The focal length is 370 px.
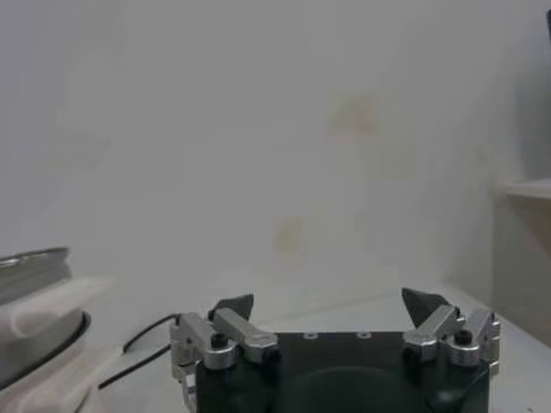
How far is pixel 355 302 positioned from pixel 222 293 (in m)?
0.234

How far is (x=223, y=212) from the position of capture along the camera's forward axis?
2.098ft

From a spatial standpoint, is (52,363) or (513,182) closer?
(52,363)

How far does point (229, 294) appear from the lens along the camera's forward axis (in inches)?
25.58

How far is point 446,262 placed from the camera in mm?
655

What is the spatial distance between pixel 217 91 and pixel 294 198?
0.217 meters

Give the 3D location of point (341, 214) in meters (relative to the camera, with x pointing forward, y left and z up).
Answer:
(0.643, -0.117, -0.015)

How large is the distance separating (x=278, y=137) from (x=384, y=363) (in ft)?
1.720

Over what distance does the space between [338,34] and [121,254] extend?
0.519 m

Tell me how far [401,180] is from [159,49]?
456mm

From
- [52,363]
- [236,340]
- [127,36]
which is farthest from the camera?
[127,36]

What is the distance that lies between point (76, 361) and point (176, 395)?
211mm

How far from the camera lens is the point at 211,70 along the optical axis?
2.031ft

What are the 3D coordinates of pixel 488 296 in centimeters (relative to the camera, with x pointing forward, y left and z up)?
(66.2, -40.6, -17.2)

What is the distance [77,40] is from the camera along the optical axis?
0.613m

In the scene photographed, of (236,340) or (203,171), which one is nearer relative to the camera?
(236,340)

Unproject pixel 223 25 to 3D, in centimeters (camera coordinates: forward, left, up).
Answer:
(61.4, 8.2, 29.4)

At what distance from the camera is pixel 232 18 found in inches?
24.14

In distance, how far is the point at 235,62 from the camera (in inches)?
24.36

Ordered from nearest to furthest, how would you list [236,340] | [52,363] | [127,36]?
[236,340], [52,363], [127,36]

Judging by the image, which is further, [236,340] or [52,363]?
[52,363]

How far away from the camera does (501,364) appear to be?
1.276ft

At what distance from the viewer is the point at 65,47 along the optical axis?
0.614 metres
